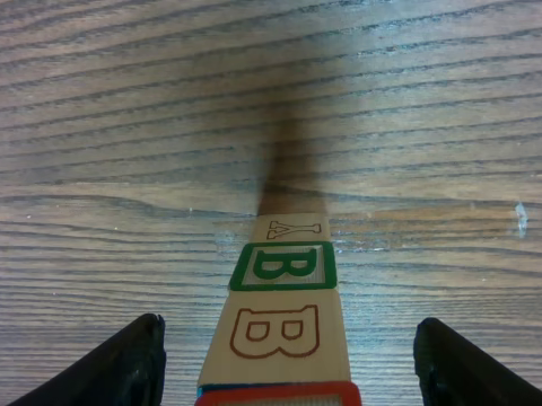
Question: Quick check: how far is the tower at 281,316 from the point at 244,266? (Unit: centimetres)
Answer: ~2.7 centimeters

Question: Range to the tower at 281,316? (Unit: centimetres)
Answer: ~8.4 centimeters

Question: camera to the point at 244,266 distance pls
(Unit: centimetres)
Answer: ~10.8 centimeters

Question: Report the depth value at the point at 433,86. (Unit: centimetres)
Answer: ~13.0 centimeters

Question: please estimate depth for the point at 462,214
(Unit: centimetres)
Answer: ~14.6 centimeters

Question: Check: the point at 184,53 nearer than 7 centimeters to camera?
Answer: no

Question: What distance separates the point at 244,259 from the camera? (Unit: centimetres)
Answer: ~11.2 centimeters

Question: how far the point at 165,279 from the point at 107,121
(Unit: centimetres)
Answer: ~7.2 centimeters

